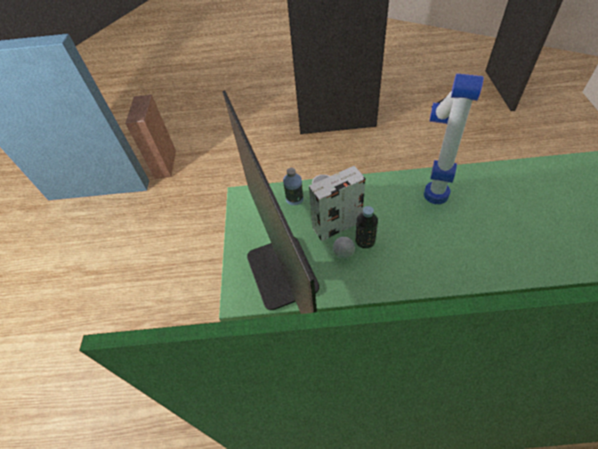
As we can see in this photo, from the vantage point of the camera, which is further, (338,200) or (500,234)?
(500,234)

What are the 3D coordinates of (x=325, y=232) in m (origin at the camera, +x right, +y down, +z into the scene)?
(0.082, 0.027, 1.216)

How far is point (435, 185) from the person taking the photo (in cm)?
125.4

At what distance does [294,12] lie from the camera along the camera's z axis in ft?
7.267

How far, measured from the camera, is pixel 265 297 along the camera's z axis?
3.702 feet

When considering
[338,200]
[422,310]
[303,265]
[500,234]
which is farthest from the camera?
[500,234]

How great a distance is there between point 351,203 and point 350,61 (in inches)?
63.89

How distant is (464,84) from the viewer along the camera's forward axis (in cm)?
100.6

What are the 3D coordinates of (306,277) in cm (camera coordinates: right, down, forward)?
(1.3, 9.1, 67.5)

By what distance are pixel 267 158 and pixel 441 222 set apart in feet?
5.716

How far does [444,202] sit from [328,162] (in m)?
1.491

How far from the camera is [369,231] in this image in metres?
1.139

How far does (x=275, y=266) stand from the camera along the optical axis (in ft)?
3.895

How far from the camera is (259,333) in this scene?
1.541 ft

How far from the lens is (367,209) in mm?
1113

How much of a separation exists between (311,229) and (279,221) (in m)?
0.511

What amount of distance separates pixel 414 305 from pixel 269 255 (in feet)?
2.541

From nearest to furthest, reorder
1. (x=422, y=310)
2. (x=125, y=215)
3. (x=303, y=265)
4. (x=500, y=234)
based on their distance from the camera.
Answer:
(x=422, y=310)
(x=303, y=265)
(x=500, y=234)
(x=125, y=215)

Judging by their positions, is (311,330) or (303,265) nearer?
(311,330)

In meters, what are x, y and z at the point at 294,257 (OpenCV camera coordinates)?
(-0.007, 0.063, 0.736)

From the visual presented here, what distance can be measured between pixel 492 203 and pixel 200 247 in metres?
1.647

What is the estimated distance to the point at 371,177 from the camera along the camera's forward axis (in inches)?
54.75

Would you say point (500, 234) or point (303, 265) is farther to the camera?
point (500, 234)
